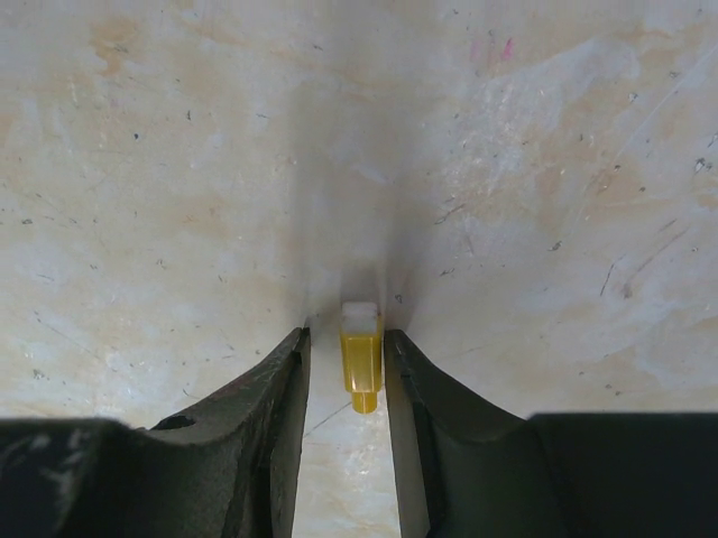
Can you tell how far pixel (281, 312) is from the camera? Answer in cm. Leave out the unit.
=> 14.7
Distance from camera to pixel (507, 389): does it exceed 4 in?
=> Yes.
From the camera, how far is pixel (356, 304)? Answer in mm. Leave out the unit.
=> 143
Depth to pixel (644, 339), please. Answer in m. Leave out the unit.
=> 0.148
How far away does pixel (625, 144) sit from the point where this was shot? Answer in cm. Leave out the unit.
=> 11.7
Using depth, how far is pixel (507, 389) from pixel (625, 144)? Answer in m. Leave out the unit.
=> 0.091
